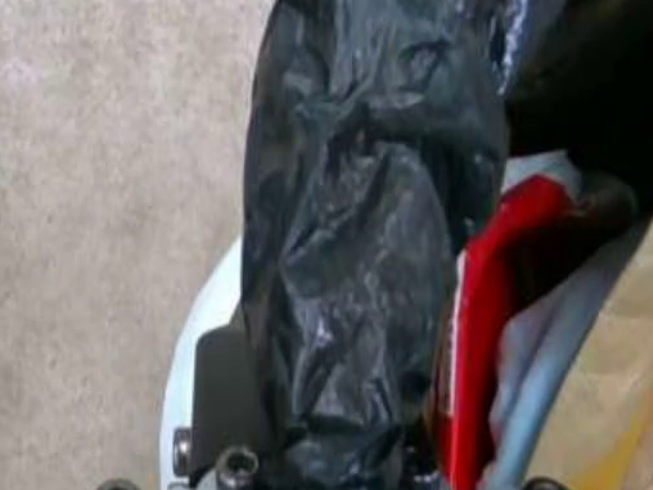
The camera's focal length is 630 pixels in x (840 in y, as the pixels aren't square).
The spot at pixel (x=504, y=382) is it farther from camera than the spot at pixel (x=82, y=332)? No.
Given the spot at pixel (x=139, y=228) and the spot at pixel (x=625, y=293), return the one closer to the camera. The spot at pixel (x=625, y=293).
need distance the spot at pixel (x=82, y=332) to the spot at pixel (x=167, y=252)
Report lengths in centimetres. 8.7 cm.
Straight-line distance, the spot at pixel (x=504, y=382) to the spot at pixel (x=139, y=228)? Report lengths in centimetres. 40.8 cm.
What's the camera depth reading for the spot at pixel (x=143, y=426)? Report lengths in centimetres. 47.8 cm.
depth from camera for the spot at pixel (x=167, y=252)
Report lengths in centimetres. 52.4 cm.
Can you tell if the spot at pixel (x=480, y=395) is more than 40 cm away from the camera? No.
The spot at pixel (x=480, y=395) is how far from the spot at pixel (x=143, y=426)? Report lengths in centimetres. 36.3 cm.
